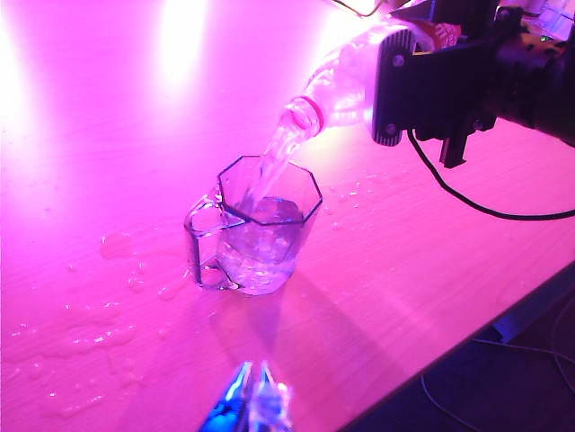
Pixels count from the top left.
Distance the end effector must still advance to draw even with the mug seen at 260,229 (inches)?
7.6

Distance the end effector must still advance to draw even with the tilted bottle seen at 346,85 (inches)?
9.6

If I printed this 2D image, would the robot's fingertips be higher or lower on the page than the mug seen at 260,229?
lower

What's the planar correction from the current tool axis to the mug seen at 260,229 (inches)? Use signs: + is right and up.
(-0.7, -2.9)

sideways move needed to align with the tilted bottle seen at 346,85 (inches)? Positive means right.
1.7

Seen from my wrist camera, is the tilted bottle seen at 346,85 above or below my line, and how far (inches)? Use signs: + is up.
0.7

